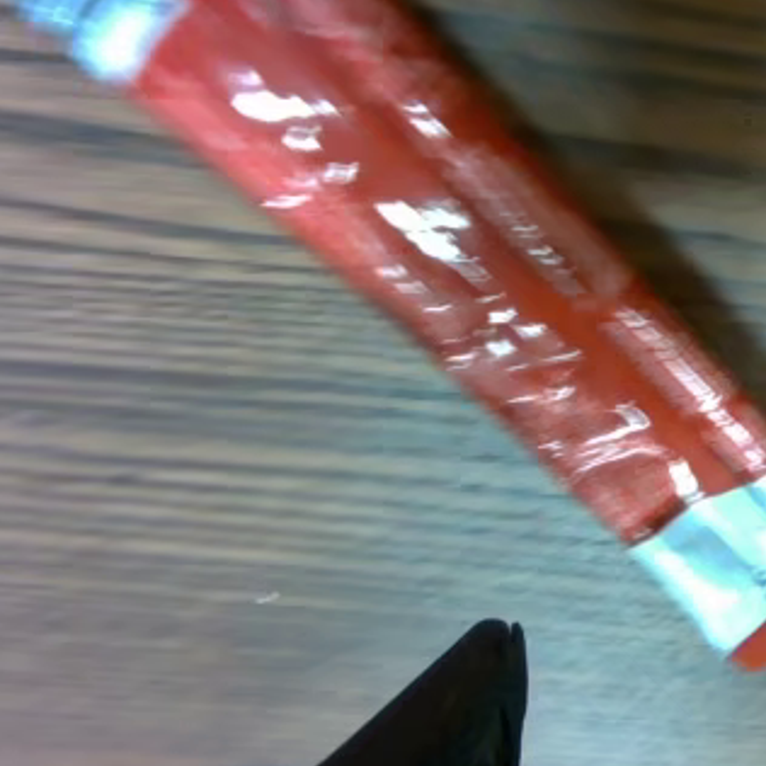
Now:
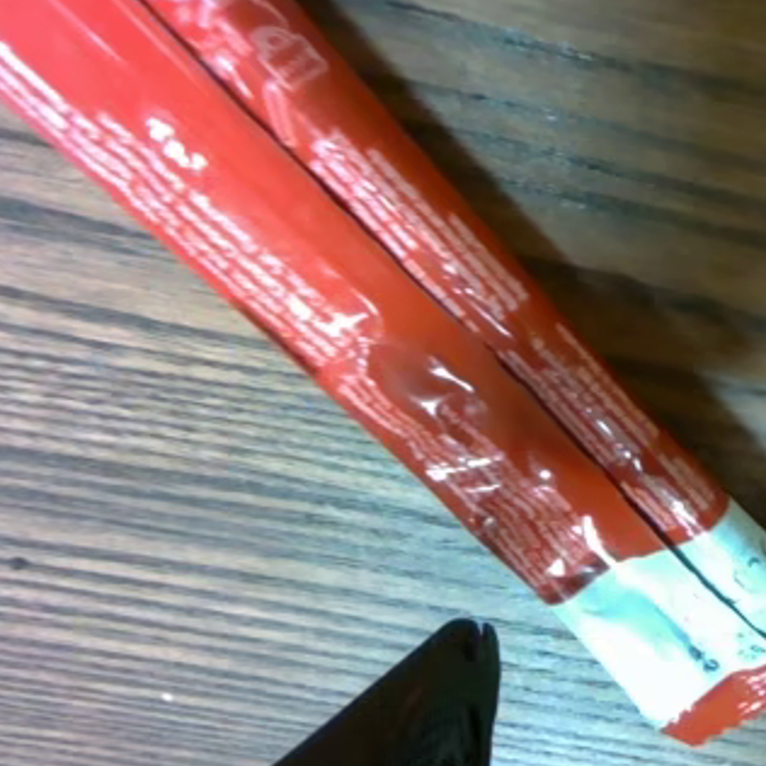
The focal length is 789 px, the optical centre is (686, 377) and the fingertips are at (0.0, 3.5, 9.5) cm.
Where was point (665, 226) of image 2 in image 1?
[686, 93]
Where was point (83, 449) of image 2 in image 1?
[173, 364]
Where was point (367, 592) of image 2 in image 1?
[442, 481]
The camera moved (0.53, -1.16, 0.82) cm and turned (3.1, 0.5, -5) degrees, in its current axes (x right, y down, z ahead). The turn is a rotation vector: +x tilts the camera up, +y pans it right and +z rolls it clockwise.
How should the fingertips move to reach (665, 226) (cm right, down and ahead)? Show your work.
Same point in image 1: (686, 93)
Lens distortion: small
With the camera's turn undone = (686, 93) rotated by (-3.1, -0.5, 5) degrees = (702, 141)
Disparity in y = 141 - 226 = -85 px
Pixels from centre = 141 - 377 = -236 px
Depth = (focal length · move down - pixels from centre · move ahead) / disparity = (789 · (-1.16) - (-236) · 0.82) / (-85) = (-915.24 - (-193.52)) / (-85) = -721.72 / (-85) = 8.5 cm
Right of the camera = (x - centre x) · depth / focal length = (665 - 686) · 8.5 / 789 = -0.2 cm
Down from the camera = (y - centre y) · depth / focal length = (226 - 377) · 8.5 / 789 = -1.6 cm
Offset = (right, down, depth) - fingertips = (-0.2, -1.6, 8.5) - (0.0, 3.5, 9.5) = (-0.2, -5.1, -1.0) cm
Between the fingers? no
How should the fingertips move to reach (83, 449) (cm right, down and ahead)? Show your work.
Same point in image 1: (173, 364)
Lens distortion: small
With the camera's turn undone = (173, 364) rotated by (-3.1, -0.5, 5) degrees = (165, 361)
Disparity in y = 361 - 449 = -88 px
Pixels from centre = 361 - 377 = -16 px
Depth = (focal length · move down - pixels from centre · move ahead) / disparity = (789 · (-1.16) - (-16) · 0.82) / (-88) = (-915.24 - (-13.12)) / (-88) = -902.12 / (-88) = 10.3 cm
Right of the camera = (x - centre x) · depth / focal length = (83 - 686) · 10.3 / 789 = -7.9 cm
Down from the camera = (y - centre y) · depth / focal length = (449 - 377) · 10.3 / 789 = 0.9 cm
Offset = (right, down, depth) - fingertips = (-7.9, 0.9, 10.3) - (0.0, 3.5, 9.5) = (-7.9, -2.6, 0.8) cm
Between the fingers? no
